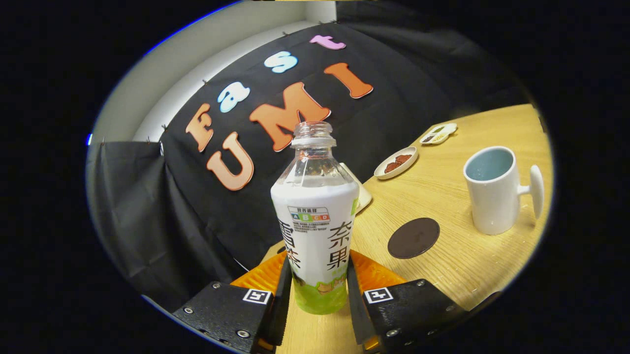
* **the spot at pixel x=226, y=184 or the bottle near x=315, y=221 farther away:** The spot at pixel x=226, y=184
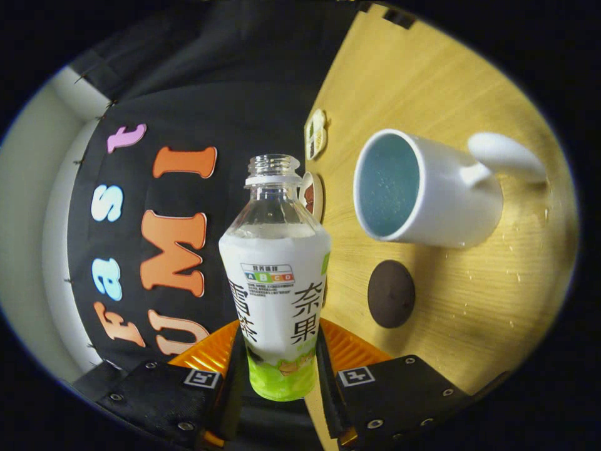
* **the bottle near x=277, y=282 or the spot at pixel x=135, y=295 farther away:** The spot at pixel x=135, y=295
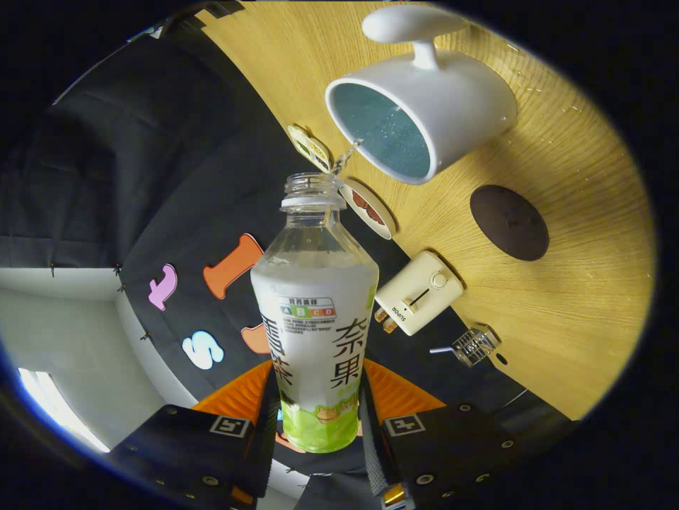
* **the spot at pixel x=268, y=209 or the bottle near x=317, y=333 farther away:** The spot at pixel x=268, y=209
